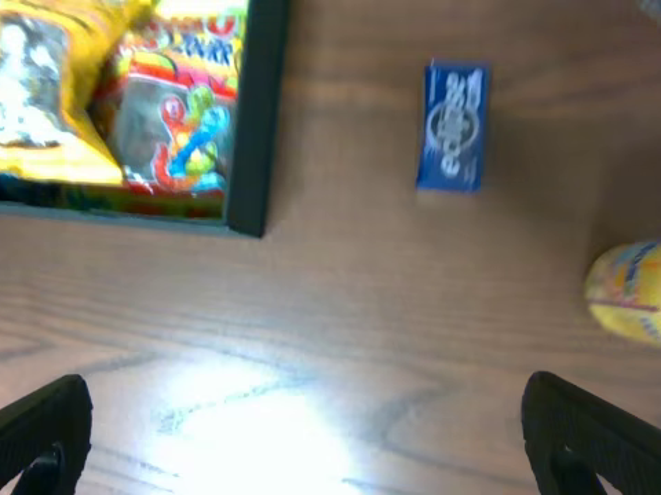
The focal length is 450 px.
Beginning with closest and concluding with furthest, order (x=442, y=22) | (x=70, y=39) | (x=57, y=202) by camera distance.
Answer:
(x=70, y=39), (x=57, y=202), (x=442, y=22)

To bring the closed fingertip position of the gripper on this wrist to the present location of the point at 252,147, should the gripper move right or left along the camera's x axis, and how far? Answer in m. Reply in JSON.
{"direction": "left", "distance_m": 0.040}

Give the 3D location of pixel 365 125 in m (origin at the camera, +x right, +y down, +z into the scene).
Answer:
(0.023, -0.082, 0.302)

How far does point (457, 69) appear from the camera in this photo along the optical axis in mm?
278

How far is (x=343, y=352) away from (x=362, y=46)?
0.207 metres

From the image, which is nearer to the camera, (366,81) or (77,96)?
(77,96)

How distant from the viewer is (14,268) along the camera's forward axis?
12.37 inches

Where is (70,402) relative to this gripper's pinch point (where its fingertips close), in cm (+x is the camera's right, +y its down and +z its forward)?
(-4.5, -0.3, -0.9)

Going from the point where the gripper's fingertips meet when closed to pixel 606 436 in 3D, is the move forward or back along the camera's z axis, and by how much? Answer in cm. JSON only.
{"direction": "back", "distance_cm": 2.3}

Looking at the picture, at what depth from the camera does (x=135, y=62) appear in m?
0.277

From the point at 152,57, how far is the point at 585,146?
28.2 cm

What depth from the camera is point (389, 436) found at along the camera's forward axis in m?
0.289

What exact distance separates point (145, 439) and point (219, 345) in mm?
84

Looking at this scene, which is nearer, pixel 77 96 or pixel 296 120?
pixel 77 96

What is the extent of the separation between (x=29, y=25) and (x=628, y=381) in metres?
0.408

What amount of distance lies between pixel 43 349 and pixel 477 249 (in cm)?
31.1

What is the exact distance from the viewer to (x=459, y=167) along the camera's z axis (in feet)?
0.902

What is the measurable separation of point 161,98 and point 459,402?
0.883ft

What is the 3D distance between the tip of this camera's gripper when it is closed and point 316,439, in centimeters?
21.8

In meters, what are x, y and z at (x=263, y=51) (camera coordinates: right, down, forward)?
(-0.041, -0.119, 0.268)

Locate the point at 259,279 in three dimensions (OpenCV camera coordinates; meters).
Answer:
(-0.048, 0.022, 0.301)

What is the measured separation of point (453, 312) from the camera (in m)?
0.291

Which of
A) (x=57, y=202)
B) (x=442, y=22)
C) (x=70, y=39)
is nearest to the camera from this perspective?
(x=70, y=39)

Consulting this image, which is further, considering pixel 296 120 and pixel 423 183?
pixel 296 120

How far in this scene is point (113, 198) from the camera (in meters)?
0.273

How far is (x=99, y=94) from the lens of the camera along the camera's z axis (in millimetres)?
287

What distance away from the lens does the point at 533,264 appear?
11.39 inches
